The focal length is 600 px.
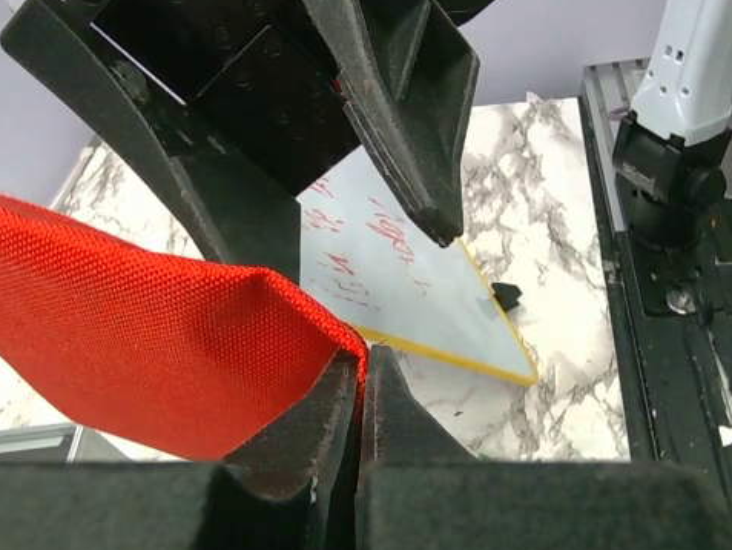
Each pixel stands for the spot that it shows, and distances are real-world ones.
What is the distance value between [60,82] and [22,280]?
0.236 feet

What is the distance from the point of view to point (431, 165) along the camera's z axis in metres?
0.148

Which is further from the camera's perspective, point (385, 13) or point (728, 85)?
point (728, 85)

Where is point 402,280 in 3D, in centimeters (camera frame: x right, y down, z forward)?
(2.9, 0.4, 46.4)

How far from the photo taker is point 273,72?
0.194m

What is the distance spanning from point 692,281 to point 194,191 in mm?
521

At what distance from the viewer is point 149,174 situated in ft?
0.572

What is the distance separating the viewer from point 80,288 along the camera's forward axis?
0.134m

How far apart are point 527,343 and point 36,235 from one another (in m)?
0.484

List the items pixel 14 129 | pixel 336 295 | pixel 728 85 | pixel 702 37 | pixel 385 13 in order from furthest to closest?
1. pixel 14 129
2. pixel 728 85
3. pixel 702 37
4. pixel 336 295
5. pixel 385 13

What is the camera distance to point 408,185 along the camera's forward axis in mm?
137

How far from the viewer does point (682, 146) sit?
46.5 centimetres

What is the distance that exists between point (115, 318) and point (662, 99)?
1.509 ft

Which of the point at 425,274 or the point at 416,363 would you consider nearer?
the point at 425,274

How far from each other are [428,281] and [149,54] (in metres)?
0.338

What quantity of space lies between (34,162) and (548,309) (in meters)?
0.726

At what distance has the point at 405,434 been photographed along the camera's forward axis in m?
0.090

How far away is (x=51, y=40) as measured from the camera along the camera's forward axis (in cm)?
17.3

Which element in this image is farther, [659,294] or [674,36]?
[659,294]

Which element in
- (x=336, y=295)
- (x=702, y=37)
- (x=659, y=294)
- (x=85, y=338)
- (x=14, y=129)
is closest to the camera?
(x=85, y=338)

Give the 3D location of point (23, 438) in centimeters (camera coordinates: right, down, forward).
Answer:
(-26.1, 12.5, 46.7)

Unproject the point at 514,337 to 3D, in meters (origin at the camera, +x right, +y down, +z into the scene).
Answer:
(0.134, 0.056, 0.534)

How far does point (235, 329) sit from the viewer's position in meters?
0.139
